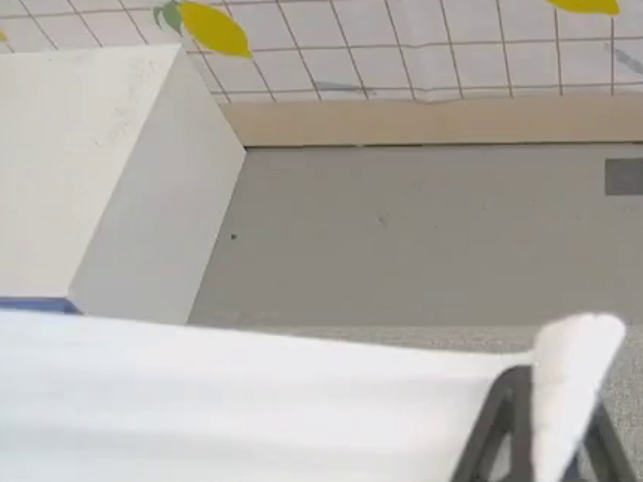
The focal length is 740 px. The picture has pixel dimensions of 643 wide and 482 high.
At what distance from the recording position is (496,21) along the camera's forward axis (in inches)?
26.17

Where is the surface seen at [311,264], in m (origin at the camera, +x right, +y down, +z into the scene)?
(-0.008, 0.026, 0.781)

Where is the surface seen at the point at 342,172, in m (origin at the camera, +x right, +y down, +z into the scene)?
(0.025, -0.074, 0.844)

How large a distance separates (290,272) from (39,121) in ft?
0.86

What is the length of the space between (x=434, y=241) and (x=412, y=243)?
23 mm

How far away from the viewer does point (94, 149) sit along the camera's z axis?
0.73m

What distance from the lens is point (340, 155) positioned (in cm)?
85.9

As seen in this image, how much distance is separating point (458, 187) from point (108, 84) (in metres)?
0.35

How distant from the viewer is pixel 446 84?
2.423 ft

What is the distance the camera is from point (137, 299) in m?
0.71

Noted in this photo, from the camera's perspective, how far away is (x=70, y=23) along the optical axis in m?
0.81

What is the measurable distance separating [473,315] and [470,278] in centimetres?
4.7

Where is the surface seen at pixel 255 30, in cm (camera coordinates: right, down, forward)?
(-5.6, -19.4, 75.1)

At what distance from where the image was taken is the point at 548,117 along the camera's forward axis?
0.73m

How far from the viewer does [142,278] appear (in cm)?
72.1

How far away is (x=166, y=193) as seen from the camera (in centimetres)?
76.2

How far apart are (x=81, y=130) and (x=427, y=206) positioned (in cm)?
32.4
